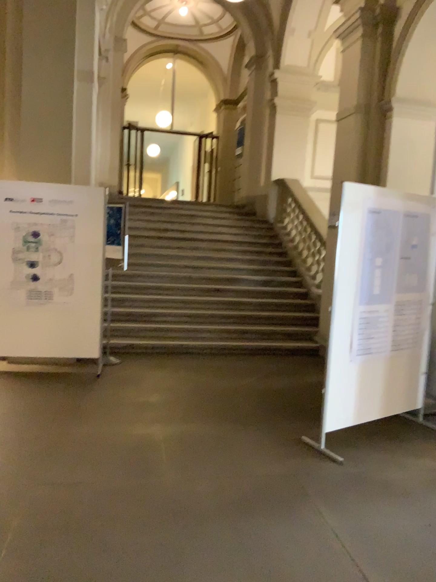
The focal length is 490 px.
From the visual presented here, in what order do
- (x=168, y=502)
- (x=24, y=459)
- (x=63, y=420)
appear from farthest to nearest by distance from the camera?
(x=63, y=420), (x=24, y=459), (x=168, y=502)

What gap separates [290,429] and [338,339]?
0.90 m

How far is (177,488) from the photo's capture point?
2.88 metres

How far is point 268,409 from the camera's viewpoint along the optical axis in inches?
170

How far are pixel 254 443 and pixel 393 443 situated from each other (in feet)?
3.58

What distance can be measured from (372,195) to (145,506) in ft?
8.45

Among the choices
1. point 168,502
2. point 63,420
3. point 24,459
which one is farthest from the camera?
point 63,420

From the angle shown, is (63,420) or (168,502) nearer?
(168,502)

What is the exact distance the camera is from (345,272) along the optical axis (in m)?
3.47

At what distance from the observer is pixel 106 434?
3.59m

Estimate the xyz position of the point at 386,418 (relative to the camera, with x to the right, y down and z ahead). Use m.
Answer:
(1.44, 1.11, 4.21)

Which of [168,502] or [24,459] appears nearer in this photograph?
[168,502]

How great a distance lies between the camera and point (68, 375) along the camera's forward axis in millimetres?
4973

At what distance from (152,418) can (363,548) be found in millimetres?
1987

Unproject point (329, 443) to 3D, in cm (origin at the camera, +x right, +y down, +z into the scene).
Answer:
(82, 115, 364)

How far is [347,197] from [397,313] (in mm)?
1037

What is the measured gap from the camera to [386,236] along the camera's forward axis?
3.67 metres

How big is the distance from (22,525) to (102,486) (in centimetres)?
50

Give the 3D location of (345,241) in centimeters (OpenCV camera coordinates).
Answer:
(90, -34, 347)

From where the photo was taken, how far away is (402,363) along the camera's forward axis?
400 centimetres

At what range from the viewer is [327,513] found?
106 inches

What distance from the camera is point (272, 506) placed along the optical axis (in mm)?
2732
